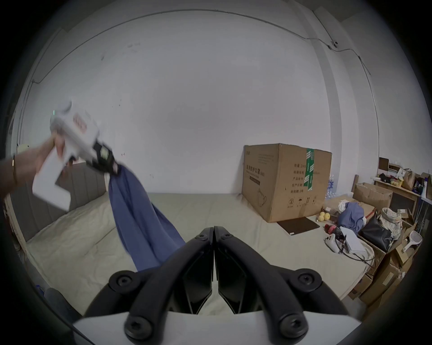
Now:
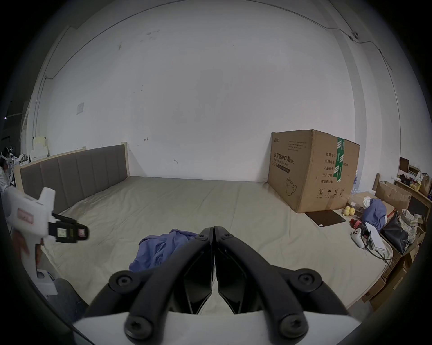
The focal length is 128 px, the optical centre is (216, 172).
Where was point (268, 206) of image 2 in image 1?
[239, 217]
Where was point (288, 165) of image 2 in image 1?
[259, 177]
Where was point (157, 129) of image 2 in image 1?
[133, 144]
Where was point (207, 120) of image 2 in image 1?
[181, 135]
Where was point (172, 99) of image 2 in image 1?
[148, 114]
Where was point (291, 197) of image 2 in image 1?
[262, 208]
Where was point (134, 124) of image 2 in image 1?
[112, 138]
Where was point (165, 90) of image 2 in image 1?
[142, 105]
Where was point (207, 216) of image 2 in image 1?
[179, 230]
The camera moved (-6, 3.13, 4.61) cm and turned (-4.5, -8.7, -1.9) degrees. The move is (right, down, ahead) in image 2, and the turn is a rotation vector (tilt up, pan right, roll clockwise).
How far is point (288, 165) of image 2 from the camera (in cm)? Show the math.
In image 1: (259, 177)
Lens distortion: too large to triangulate
Depth ≈ 81.7 cm
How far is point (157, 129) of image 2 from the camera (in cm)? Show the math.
In image 1: (133, 144)
Lens distortion: too large to triangulate
Depth ≈ 114.8 cm
